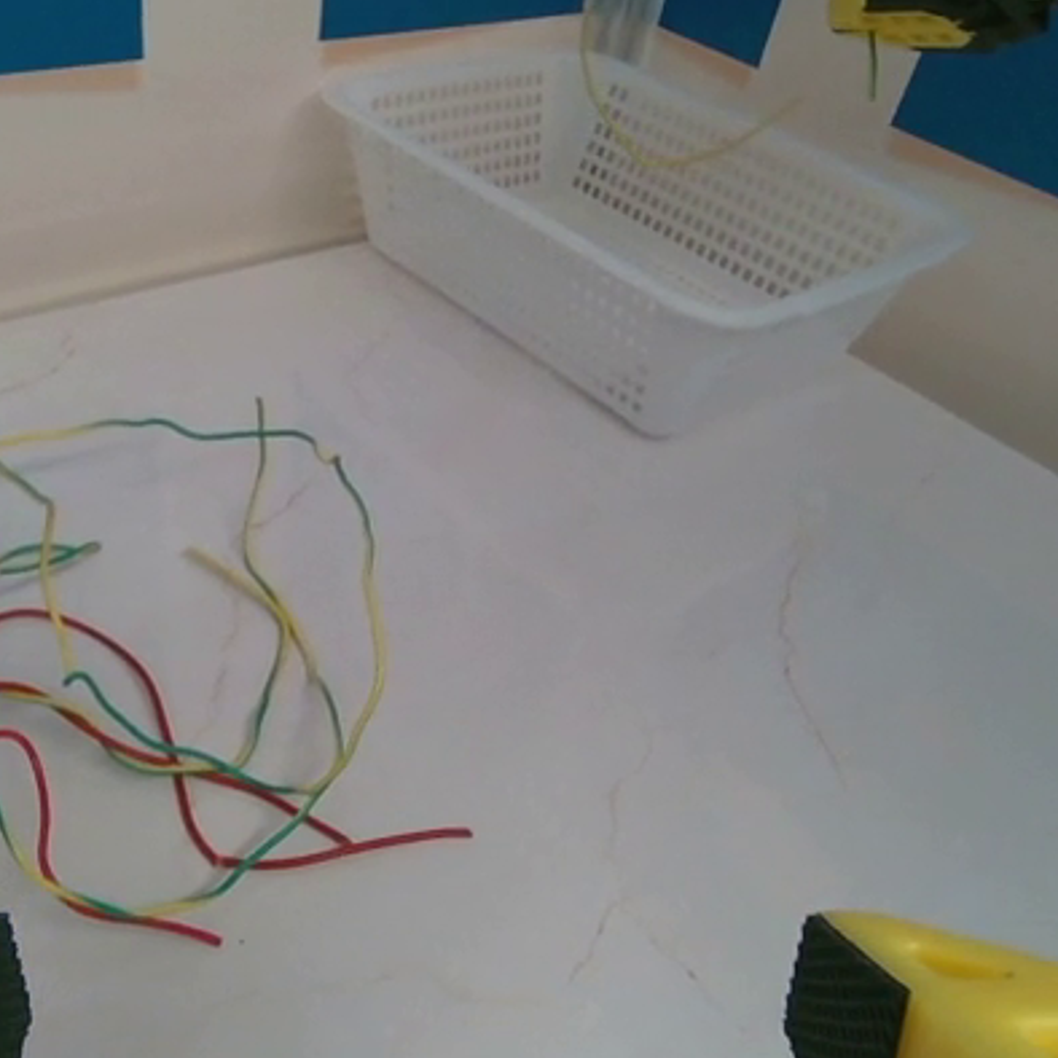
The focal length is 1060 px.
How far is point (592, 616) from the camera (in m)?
0.492
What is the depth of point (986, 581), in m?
0.547
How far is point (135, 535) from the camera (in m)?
0.497
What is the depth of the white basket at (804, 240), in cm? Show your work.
Physical size ≈ 34.7 cm
Edge pixels: (334, 105), (848, 344)
Apparent size = √((848 - 334)² + (344 - 105)²) = 567 px
Depth = focal length · physical size / apparent size = 1060 · 34.7 / 567 = 64.9 cm
